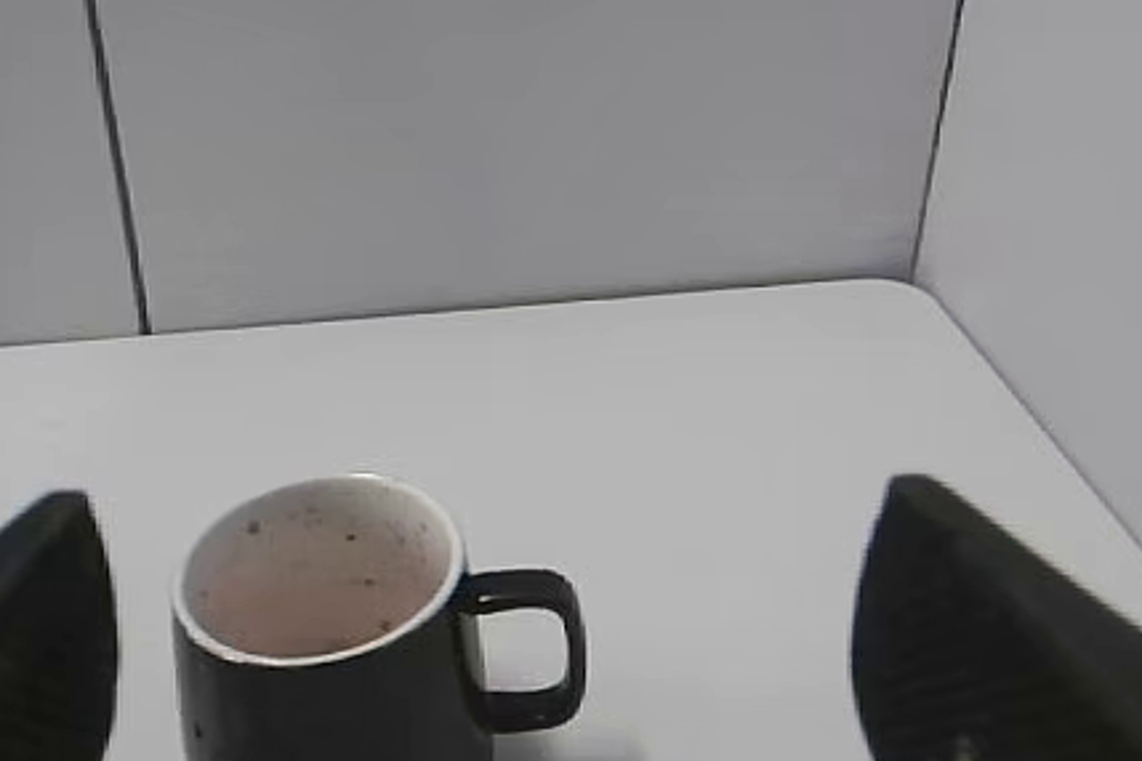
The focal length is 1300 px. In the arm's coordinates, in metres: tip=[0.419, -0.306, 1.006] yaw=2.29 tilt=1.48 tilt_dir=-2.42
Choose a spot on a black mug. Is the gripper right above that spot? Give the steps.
Black mug: at (328, 693)
Where the gripper would land: below the image
Offset right in the image ≈ -0.049 m
Offset up in the image ≈ 0.143 m
Image right, in the arm's axes = (cos(yaw), sin(yaw)) = (cos(2.29), sin(2.29)) = (-0.659, 0.752)
Image up, in the arm's axes = (-sin(yaw), cos(yaw)) = (-0.752, -0.659)
Move = offset right × image right + offset up × image up = -0.049 × (-0.659, 0.752) + 0.143 × (-0.752, -0.659) = (-0.075, -0.131) m
New position = tip + move = (0.419, -0.306) + (-0.075, -0.131) = (0.344, -0.437) m
Length of the move = √((-0.075)² + (-0.131)²) = 0.151 m
Lined up (within 0.02 m)? 0.151 ≥ 0.02, so no
